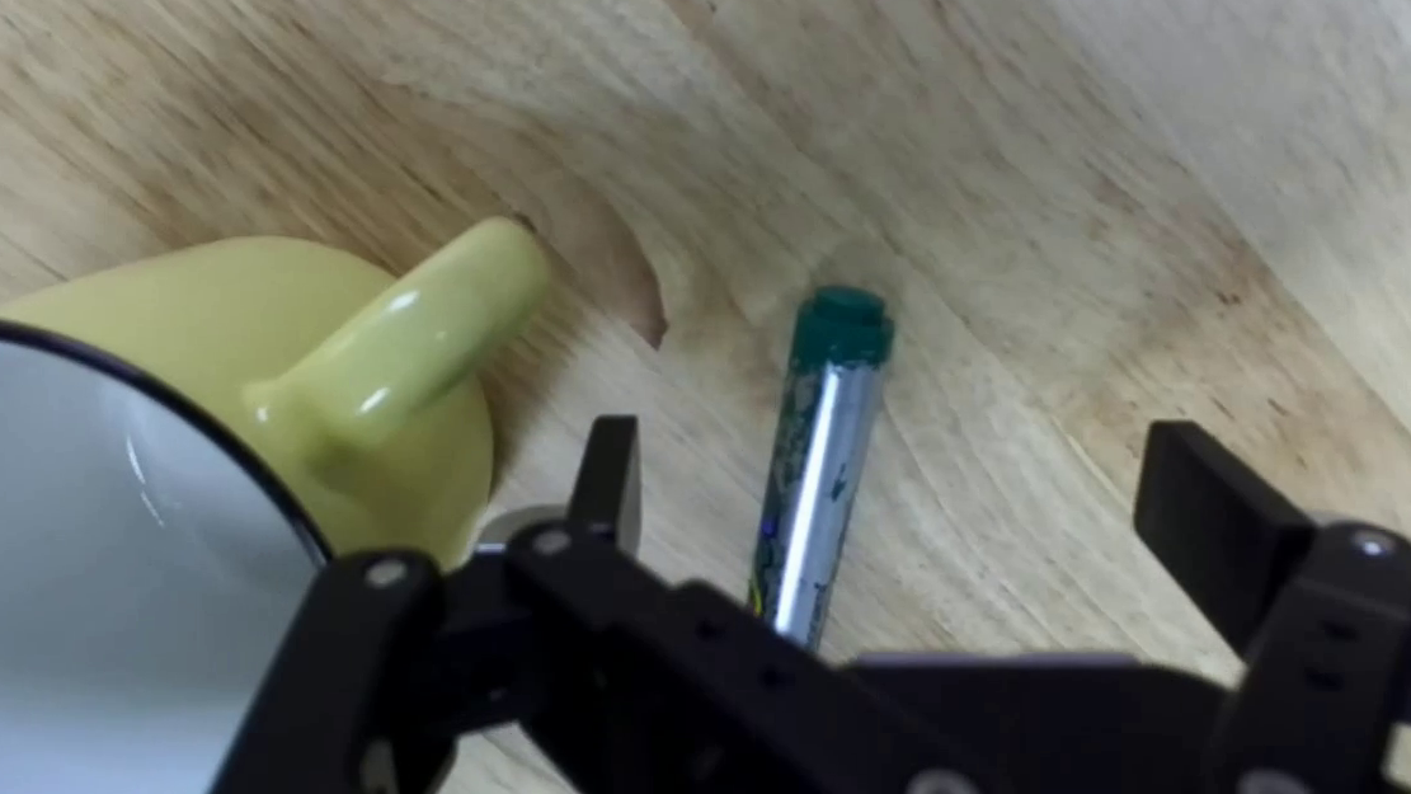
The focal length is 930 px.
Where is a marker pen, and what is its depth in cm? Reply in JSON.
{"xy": [821, 478], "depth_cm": 18.6}
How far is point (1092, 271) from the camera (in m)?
0.19
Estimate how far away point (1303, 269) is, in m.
0.19
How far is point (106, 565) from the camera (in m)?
0.19
